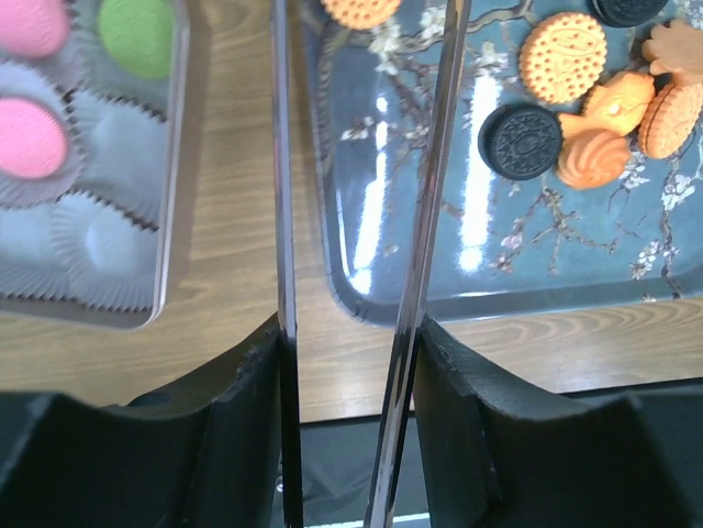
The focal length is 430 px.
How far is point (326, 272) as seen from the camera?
0.977ft

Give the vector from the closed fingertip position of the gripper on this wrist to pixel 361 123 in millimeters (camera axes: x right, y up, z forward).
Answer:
(6, 105, 112)

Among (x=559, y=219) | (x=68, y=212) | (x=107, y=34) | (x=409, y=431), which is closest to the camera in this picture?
(x=107, y=34)

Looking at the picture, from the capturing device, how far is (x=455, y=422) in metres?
0.080

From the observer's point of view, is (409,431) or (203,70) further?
(409,431)

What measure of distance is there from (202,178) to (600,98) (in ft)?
0.810

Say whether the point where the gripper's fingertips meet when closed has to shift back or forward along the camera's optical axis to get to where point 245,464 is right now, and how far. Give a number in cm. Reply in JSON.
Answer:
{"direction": "back", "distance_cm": 6.3}

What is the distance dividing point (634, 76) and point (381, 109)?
14.7 centimetres

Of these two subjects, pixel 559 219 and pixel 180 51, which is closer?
pixel 180 51

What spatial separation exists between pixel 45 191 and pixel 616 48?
0.345m

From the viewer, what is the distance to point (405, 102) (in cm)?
25.8

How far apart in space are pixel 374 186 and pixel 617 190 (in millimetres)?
169

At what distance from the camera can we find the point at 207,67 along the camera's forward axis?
24.4cm

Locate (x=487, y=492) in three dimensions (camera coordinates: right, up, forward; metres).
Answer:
(0.019, -0.033, 0.063)

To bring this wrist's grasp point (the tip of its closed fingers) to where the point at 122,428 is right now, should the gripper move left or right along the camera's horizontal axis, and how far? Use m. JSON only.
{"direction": "left", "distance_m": 0.022}

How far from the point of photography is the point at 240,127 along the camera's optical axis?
261 mm

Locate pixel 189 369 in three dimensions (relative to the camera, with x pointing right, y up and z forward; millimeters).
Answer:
(-127, -78, 327)

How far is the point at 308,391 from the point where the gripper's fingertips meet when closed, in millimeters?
215

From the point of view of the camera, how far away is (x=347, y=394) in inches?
13.80

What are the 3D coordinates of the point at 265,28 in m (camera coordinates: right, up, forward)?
(-0.051, 0.135, 0.241)

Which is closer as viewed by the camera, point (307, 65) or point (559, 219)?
point (307, 65)

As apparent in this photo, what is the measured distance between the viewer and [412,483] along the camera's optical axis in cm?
39.3

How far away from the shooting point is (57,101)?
223mm

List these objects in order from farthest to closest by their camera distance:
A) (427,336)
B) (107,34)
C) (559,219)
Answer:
(559,219) → (107,34) → (427,336)

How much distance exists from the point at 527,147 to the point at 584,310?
0.502ft

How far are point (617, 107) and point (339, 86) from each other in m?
0.166

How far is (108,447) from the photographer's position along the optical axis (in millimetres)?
45
